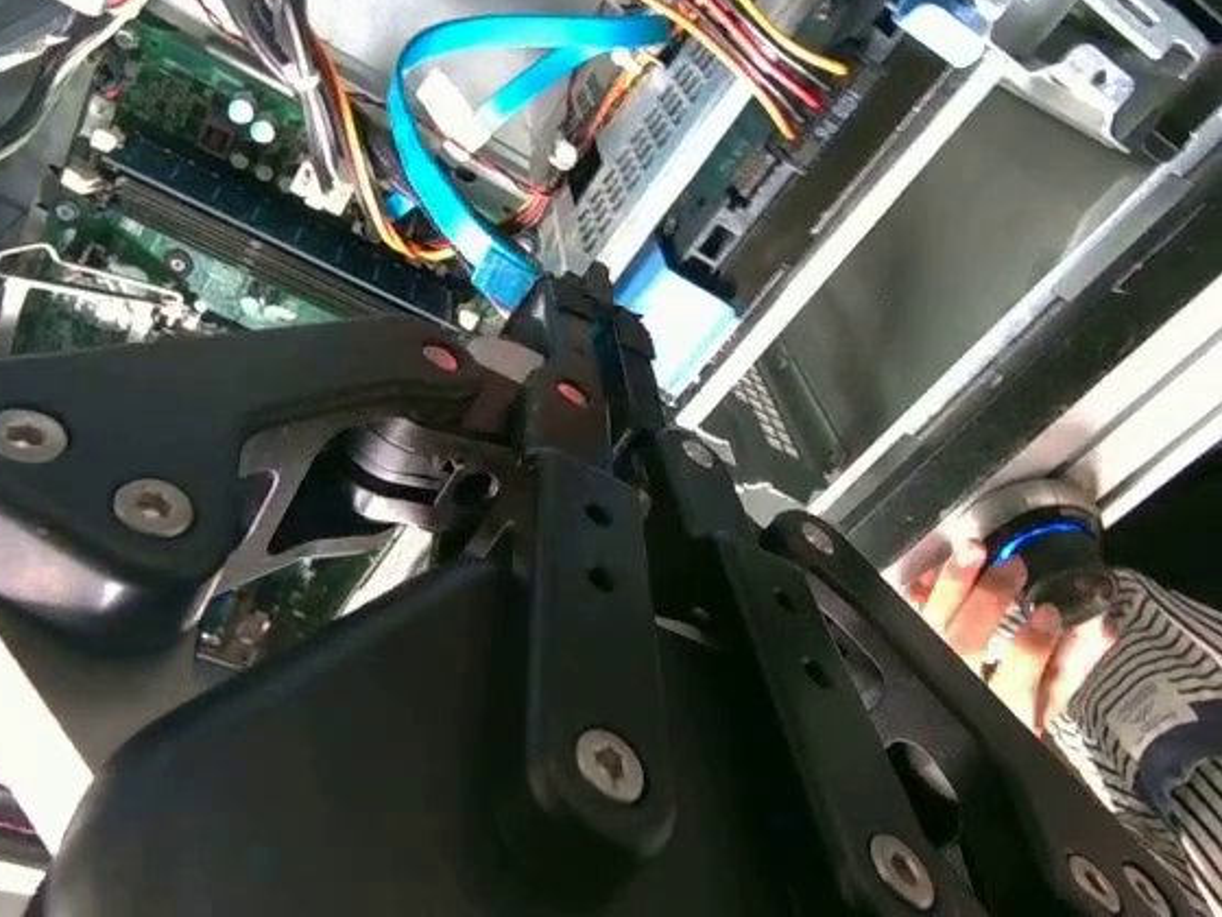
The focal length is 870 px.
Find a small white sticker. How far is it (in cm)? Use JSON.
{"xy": [1153, 708], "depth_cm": 67.8}
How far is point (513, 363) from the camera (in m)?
0.126
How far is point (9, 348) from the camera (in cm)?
33.0
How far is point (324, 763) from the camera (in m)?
0.061
